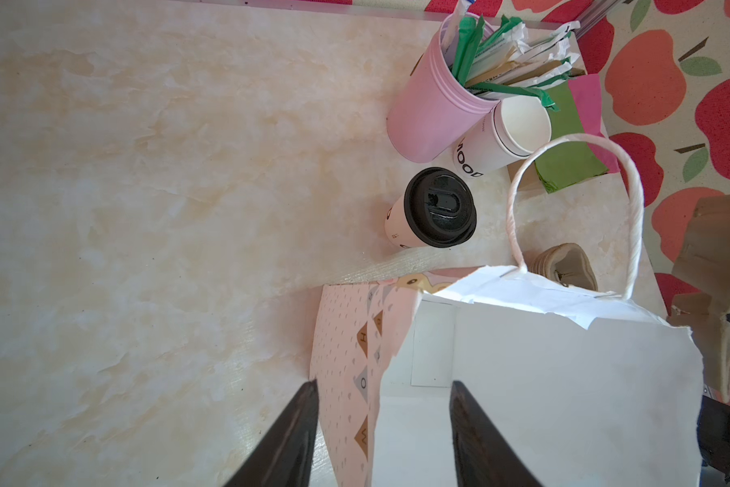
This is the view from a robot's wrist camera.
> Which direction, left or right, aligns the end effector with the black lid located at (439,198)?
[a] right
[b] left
a
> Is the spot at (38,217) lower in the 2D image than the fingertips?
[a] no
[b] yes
a
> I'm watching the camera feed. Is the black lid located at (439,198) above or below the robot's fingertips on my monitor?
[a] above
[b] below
a
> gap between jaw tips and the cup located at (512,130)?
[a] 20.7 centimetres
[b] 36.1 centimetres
b
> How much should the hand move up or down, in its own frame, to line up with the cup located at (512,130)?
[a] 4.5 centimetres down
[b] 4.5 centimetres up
b
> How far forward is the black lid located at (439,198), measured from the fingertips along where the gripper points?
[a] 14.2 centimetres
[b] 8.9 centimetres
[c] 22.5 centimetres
c
